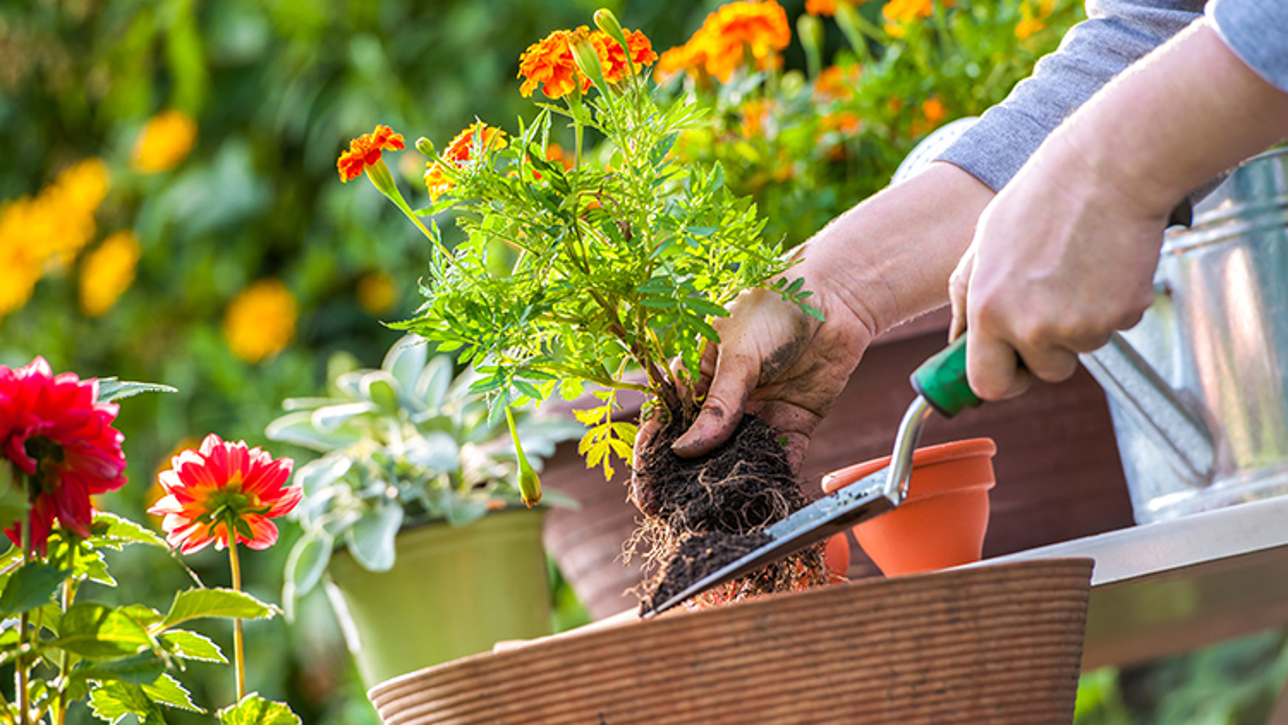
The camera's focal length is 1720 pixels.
Question: How far is the terracotta pot at (792, 662) located from the garden trowel at (861, 493)?
Answer: Roughly 4.6 inches.

Question: How long would a straight line from the spot at pixel (208, 469) to the soil clump at (718, 516) be?
Answer: Roughly 11.2 inches.

Question: Can you tell how far the potted plant at (607, 277) is from the camera?
Answer: Roughly 36.1 inches.

Question: how far away is the potted plant at (607, 277) from the spot at pixel (674, 459)
Answer: Roughly 5.0 inches.

Question: Which has more distance from the camera: the terracotta pot at (792, 662) or the soil clump?
Answer: The soil clump.

Question: Checking: how far is the garden trowel from my camera right now?
Answer: Roughly 33.1 inches.

